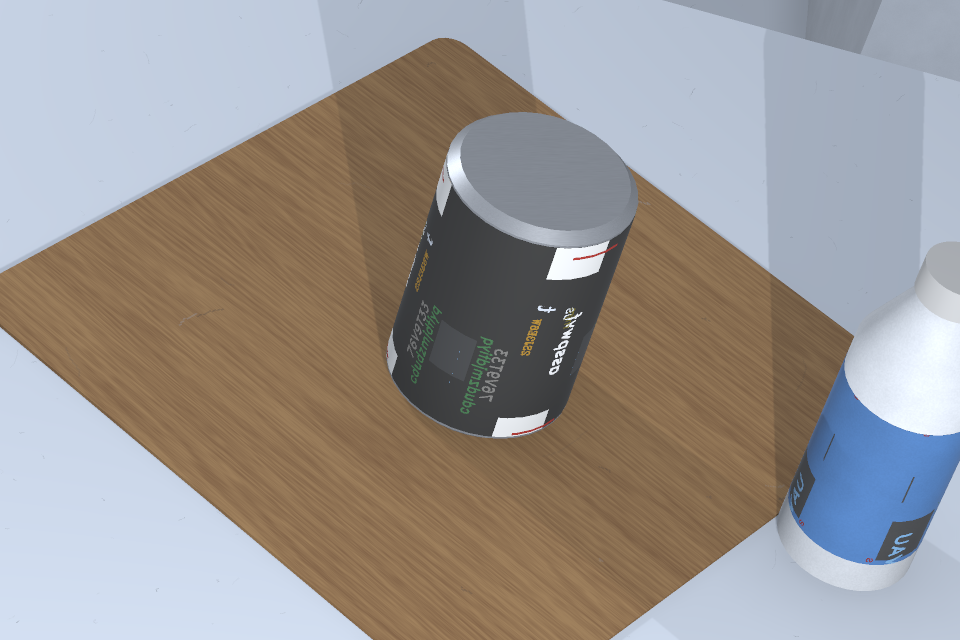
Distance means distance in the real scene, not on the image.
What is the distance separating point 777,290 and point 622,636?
0.725 feet

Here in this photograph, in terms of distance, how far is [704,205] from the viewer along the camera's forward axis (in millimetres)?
1582

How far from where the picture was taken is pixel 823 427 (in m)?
1.406

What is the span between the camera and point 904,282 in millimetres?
1577

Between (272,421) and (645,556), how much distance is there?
5.94 inches

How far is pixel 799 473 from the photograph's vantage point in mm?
1429

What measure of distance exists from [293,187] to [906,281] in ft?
0.868

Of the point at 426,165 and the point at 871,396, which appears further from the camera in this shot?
the point at 426,165

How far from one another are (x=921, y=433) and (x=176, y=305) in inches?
11.66

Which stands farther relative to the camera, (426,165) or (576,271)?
(426,165)

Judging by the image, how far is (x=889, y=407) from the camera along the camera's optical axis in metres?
1.372

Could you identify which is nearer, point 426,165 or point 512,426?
point 512,426

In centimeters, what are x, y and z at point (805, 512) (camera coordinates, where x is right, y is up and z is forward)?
(12.4, -7.3, 142.3)

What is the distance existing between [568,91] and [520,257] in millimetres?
253

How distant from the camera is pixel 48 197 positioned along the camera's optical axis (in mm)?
1486

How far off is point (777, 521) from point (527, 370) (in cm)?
11.9

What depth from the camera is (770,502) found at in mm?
1457

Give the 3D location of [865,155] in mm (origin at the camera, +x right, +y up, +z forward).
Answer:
(169, 72, 1634)

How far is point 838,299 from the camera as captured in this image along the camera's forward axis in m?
1.559

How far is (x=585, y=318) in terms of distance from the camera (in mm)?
1412

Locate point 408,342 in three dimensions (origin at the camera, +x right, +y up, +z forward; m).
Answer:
(-0.027, -0.009, 1.432)
